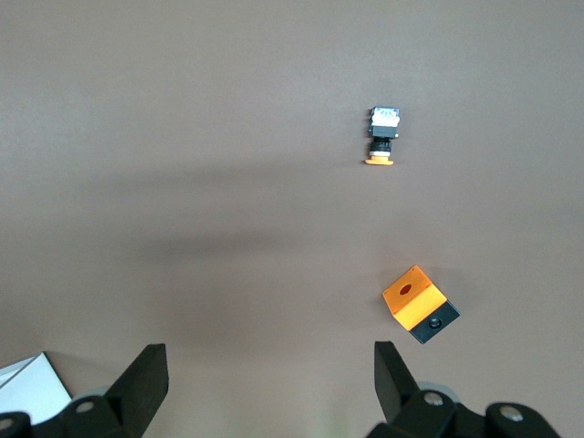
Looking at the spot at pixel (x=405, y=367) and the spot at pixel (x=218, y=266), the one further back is the spot at pixel (x=218, y=266).
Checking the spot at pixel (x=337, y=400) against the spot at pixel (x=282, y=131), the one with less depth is the spot at pixel (x=282, y=131).
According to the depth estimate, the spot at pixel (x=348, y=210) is fifty-four centimetres from the camera.
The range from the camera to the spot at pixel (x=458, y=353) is sixty centimetres.
